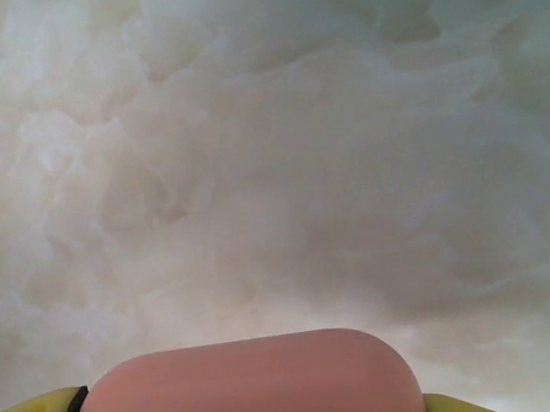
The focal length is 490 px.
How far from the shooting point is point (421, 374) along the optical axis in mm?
126

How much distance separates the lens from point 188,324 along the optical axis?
155mm

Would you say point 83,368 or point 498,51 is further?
point 83,368

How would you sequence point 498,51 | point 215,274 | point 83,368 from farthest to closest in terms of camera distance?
point 83,368
point 215,274
point 498,51

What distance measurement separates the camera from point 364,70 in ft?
0.42

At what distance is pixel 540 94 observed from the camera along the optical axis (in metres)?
0.11

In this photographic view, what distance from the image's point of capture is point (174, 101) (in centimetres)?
15.4

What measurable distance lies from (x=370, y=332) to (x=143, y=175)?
0.288ft

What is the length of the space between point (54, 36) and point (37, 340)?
0.12 m

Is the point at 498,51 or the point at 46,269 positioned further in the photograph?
the point at 46,269

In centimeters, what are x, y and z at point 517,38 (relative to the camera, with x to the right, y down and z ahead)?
(5.5, -3.8, 11.5)

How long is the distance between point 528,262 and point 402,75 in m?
0.05

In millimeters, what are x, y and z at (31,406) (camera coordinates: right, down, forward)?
(-42, 35, 80)

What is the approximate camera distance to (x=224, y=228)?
0.486ft

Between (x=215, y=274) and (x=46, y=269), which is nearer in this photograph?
(x=215, y=274)

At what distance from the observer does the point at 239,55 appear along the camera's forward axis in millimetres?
144

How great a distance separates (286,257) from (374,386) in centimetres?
7.0

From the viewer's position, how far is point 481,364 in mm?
120

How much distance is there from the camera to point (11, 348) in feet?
0.63

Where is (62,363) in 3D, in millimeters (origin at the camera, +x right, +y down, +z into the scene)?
(-83, 61, 180)

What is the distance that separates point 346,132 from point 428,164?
23 mm

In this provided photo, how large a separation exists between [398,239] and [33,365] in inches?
6.05

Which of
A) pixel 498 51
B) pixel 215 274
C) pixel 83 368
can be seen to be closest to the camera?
pixel 498 51
